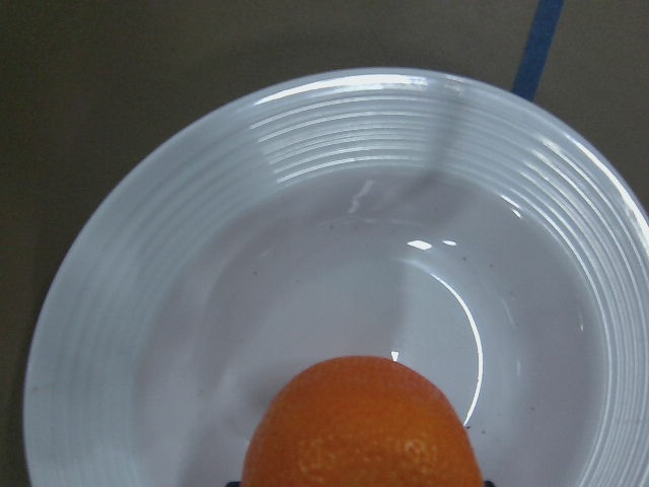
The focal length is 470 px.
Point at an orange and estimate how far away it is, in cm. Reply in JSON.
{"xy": [357, 421], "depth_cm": 12.1}
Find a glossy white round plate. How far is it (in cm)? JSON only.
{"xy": [418, 218], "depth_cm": 16.2}
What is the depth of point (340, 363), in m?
0.14
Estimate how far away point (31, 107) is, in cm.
15.5
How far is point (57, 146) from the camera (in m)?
0.16
